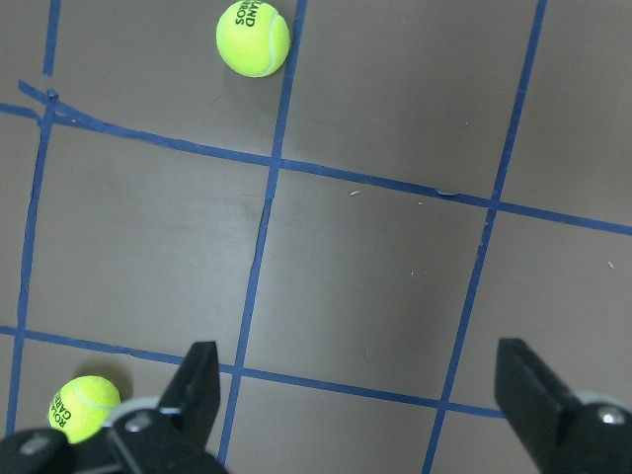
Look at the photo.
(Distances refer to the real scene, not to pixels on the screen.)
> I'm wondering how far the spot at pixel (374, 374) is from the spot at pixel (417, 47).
about 357 mm
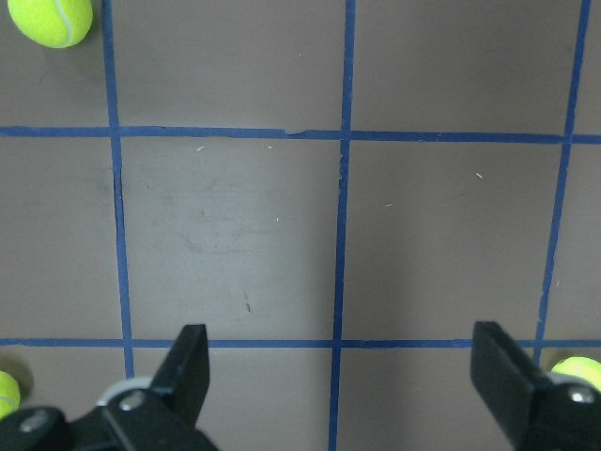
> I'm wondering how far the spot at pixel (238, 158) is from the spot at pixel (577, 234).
about 387 mm
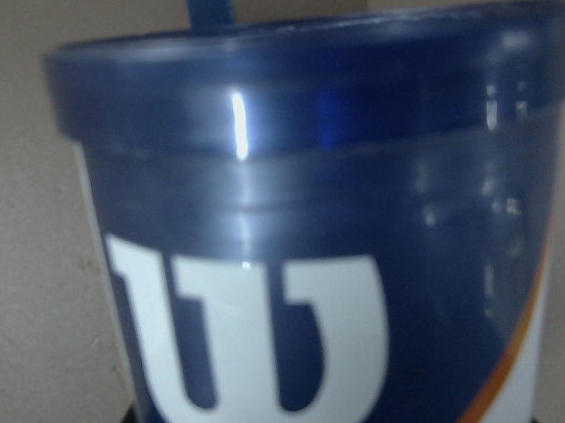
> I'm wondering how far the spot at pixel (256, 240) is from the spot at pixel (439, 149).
about 47 mm
